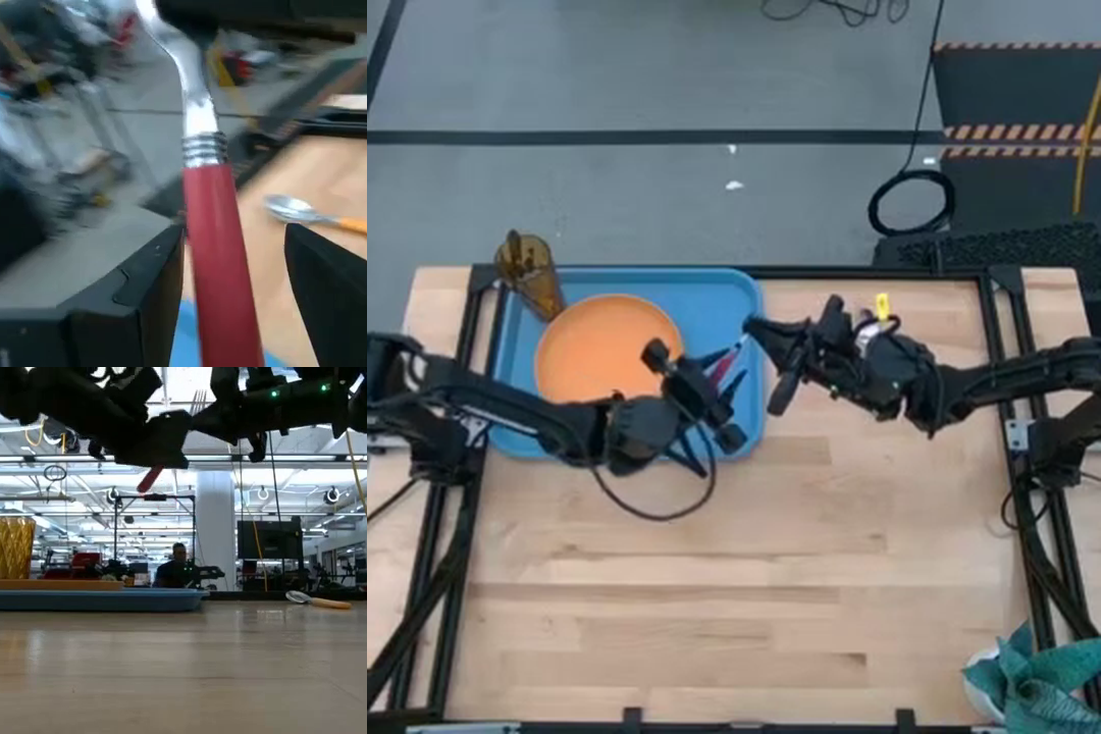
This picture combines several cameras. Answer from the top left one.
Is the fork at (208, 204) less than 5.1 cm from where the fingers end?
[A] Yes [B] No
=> A
